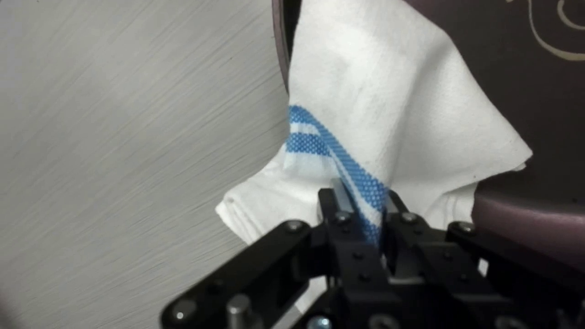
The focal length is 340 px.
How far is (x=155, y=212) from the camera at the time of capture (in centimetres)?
31.9

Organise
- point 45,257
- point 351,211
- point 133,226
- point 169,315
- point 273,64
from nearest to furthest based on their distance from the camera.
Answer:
point 169,315 < point 351,211 < point 273,64 < point 133,226 < point 45,257

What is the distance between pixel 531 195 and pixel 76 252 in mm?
428

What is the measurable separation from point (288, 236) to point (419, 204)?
0.282 ft

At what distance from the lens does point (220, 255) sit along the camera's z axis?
30.3 cm

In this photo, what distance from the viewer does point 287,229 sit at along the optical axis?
11.7 centimetres

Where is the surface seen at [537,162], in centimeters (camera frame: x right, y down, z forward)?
(14.1, -0.1, 19.5)

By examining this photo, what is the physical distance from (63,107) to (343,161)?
310 mm

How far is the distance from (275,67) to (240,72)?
0.095 ft

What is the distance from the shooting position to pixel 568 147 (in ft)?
0.621

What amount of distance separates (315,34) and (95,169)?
0.916ft

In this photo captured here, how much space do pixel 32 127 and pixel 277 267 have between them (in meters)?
0.373

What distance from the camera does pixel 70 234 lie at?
370 millimetres

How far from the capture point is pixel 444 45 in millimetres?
149

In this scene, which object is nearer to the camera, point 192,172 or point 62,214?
point 192,172

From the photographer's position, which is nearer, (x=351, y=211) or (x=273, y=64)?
(x=351, y=211)

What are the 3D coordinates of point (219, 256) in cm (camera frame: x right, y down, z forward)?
(-6.7, 8.2, 30.4)

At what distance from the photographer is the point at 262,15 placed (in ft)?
0.782

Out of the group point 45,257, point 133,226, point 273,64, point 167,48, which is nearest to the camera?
point 273,64

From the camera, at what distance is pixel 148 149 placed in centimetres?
30.3

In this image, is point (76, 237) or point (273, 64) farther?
point (76, 237)

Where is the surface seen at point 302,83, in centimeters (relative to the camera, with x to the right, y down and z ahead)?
(0.4, -4.0, 16.2)

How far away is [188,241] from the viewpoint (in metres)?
0.313
